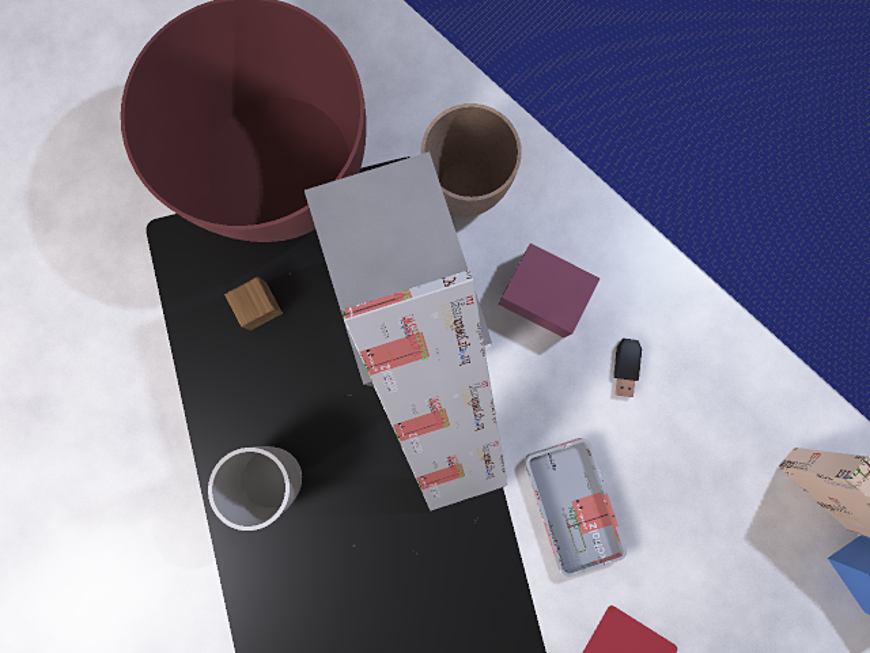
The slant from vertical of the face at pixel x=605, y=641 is 90 deg.
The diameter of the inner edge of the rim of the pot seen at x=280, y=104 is 14.0 centimetres.
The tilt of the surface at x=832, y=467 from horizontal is 90 deg.
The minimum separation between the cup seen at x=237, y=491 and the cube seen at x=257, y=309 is 8.1 centimetres.
